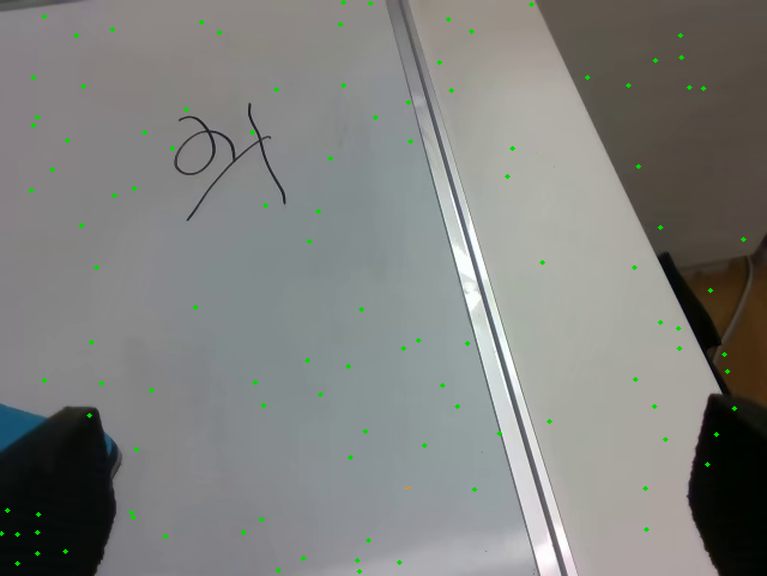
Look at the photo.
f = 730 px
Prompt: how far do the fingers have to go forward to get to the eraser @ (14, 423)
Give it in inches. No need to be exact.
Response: 10 in

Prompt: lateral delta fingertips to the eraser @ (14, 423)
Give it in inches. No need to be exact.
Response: left by 8 in

